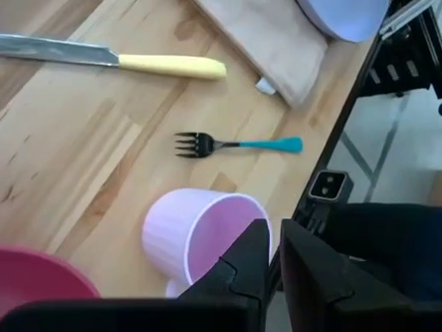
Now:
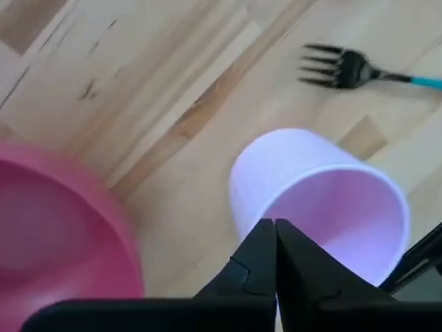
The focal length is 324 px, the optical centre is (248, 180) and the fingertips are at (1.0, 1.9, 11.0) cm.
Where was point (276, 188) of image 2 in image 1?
[190, 225]
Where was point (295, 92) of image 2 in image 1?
[171, 165]
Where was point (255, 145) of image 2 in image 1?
[157, 205]
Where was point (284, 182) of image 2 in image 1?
[193, 219]
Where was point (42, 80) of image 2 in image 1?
out of view
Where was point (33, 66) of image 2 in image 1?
out of view
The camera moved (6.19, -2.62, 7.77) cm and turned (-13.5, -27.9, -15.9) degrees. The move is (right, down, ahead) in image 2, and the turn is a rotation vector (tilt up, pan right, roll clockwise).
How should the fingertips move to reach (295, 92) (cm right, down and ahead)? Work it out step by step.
Same point in image 1: (171, 165)
Lens distortion: small
Corrected for the turn = (171, 165) rotated by (13.5, 27.9, 15.9) degrees = (350, 86)
Parallax in x = 350 - 295 = 55 px
Pixels from centre = 350 - 248 = 102 px
Depth = (focal length * move right - pixels from centre * move ahead) / parallax = (324 * 6.19 - 102 * 7.77) / 55 = (2005.56 - 792.54) / 55 = 1213.02 / 55 = 22.1 cm
Right of the camera = (x - centre x) * depth / focal length = (295 - 248) * 22.1 / 324 = 3.2 cm
Down from the camera = (y - centre y) * depth / focal length = (92 - 180) * 22.1 / 324 = -6.0 cm
Offset = (right, down, depth) - fingertips = (3.2, -6.0, 22.1) - (1.0, 1.9, 11.0) = (2.2, -7.9, 11.1) cm
Would the fingertips close on that exact spot? no
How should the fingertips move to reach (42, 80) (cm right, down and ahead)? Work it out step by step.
Same point in image 1: out of view, so can't triangulate
Estimated depth: about 19.0 cm
Right of the camera = (x - centre x) * depth / focal length = (42 - 248) * 19.0 / 324 = -12.1 cm
Down from the camera = (y - centre y) * depth / focal length = (80 - 180) * 19.0 / 324 = -5.9 cm
Offset = (right, down, depth) - fingertips = (-12.1, -5.9, 19.0) - (1.0, 1.9, 11.0) = (-13.1, -7.8, 8.0) cm
Would the fingertips close on that exact spot? no
